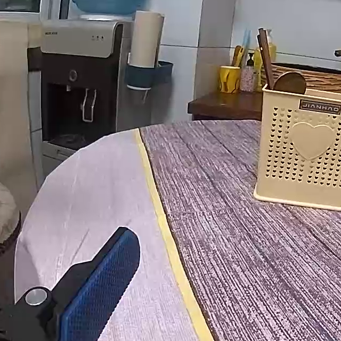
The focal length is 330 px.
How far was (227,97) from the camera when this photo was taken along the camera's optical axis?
1.184 m

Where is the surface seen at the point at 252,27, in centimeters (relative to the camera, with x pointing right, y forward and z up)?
(33.9, 130.4, 62.8)

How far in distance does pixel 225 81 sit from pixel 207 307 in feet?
3.685

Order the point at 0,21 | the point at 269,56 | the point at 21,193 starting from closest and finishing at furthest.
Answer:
1. the point at 269,56
2. the point at 0,21
3. the point at 21,193

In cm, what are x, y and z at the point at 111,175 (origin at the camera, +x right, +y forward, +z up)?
(-9.1, 50.0, -0.8)

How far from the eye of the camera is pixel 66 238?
1.133ft

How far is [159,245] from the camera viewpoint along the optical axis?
34.2 centimetres

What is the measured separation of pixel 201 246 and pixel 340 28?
1.240m

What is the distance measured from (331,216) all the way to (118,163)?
338mm

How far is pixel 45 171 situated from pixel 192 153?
2.451ft

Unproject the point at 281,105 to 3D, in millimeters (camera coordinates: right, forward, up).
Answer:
(135, 376, 80)

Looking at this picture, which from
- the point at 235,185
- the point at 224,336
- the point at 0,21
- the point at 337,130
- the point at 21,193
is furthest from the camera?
the point at 21,193

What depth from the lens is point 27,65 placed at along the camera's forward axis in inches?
38.94

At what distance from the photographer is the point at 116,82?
942mm

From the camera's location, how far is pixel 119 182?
47.7 centimetres

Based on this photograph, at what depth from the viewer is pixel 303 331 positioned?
224mm

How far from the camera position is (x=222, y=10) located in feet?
3.900

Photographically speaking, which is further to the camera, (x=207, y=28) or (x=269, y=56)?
(x=207, y=28)

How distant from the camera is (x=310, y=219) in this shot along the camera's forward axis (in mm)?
385

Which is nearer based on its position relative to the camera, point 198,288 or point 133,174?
point 198,288

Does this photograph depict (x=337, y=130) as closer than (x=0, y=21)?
Yes

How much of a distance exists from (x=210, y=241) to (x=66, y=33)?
33.01 inches

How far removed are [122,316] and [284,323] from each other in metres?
0.130
